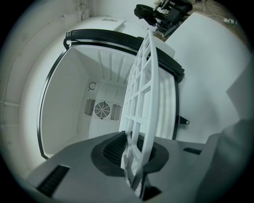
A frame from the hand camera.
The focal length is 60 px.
(1) Estimate how far from the lens the shelf at x=142, y=99 is.
Solution: Around 0.082 meters.
(2) What's the as-the-crow-flies distance from the spot at pixel x=164, y=85 to the shelf at x=142, y=99?
Solution: Around 0.233 meters.
(3) Tell me the distance from the camera to the spot at pixel x=165, y=107.
Solution: Around 0.228 meters.
